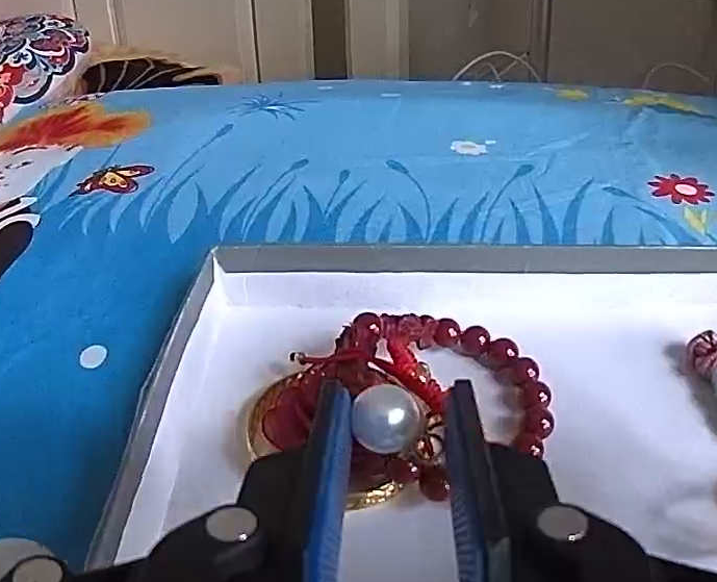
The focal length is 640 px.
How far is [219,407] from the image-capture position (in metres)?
0.222

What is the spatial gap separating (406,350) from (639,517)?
9.5 cm

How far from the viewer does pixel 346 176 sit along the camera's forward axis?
13.79 inches

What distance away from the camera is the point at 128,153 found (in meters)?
0.372

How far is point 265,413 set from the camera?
21.2 cm

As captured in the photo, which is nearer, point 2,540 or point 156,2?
point 2,540

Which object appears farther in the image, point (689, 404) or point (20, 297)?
point (20, 297)

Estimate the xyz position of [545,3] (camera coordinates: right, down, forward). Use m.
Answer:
(0.201, -0.309, 0.624)

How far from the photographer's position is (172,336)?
21.5 cm

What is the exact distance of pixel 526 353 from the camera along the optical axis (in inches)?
9.30

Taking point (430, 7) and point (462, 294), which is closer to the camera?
point (462, 294)

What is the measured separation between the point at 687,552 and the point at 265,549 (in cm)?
15.6

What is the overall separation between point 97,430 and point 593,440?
0.591ft

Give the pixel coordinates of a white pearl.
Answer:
(388,415)

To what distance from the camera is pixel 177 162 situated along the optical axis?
363mm

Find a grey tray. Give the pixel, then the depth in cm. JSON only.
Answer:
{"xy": [505, 257], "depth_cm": 24.7}

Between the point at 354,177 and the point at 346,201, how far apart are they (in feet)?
0.075

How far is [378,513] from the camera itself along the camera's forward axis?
195 mm

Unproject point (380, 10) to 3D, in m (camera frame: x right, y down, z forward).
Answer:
(0.023, -0.329, 0.708)

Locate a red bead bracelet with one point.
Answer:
(532, 379)

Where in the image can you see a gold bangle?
(262, 447)
